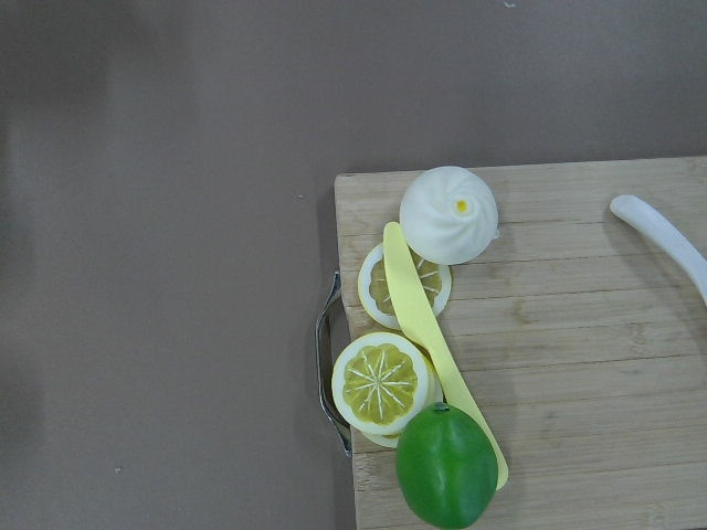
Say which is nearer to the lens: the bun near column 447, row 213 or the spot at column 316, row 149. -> bun near column 447, row 213
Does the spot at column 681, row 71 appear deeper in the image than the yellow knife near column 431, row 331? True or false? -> true
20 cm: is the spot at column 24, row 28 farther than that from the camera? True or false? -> true
